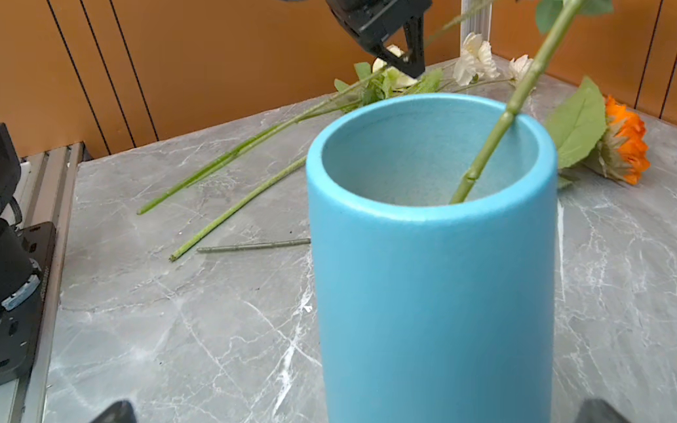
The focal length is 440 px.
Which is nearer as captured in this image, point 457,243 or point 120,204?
point 457,243

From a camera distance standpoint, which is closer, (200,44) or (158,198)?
(158,198)

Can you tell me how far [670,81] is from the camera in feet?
1.829

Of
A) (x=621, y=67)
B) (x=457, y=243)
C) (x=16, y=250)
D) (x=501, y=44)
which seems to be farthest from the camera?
(x=501, y=44)

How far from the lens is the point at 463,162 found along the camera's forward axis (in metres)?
0.156

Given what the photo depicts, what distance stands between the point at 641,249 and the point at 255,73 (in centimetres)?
59.0

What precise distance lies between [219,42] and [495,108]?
24.98 inches

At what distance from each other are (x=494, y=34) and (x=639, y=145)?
49.1cm

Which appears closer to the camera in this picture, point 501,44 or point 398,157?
point 398,157

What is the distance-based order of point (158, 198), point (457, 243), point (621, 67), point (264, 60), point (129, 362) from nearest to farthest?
1. point (457, 243)
2. point (129, 362)
3. point (158, 198)
4. point (621, 67)
5. point (264, 60)

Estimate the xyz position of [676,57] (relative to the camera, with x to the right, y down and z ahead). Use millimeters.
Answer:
(441, -189, 542)

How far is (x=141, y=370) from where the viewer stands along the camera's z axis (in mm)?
351

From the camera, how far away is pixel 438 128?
6.04 inches

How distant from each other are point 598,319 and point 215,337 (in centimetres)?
29.7

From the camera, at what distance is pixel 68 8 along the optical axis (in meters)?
0.595

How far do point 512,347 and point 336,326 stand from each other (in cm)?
4.9

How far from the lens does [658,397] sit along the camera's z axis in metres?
0.285

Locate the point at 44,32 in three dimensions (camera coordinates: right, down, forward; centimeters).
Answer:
(-40.1, -23.2, 60.1)

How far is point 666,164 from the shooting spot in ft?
1.551

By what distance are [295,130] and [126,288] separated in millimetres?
307

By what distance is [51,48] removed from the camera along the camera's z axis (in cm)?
61.4

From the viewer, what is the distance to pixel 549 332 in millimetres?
136

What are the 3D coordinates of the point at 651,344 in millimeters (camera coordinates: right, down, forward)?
(223, 87, 313)
